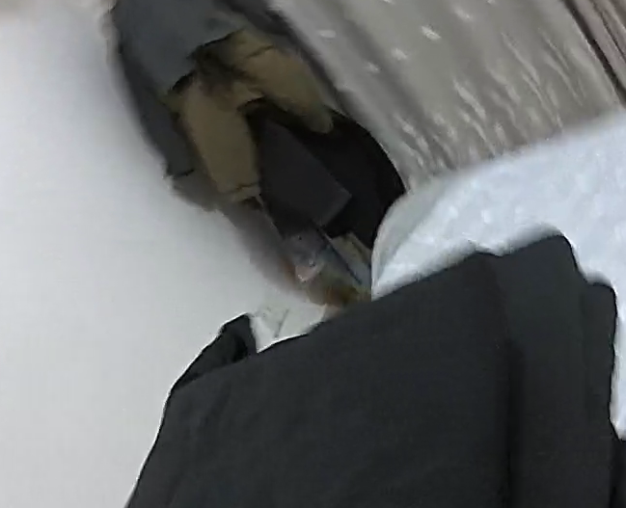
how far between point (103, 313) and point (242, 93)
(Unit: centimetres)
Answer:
70.6cm
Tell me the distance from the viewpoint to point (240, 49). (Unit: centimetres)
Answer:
159.7cm
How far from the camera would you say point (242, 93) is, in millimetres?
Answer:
1618mm
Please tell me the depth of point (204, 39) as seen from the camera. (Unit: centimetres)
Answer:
155.2cm
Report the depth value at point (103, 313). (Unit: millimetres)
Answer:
1297mm
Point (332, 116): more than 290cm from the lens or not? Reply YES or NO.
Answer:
NO
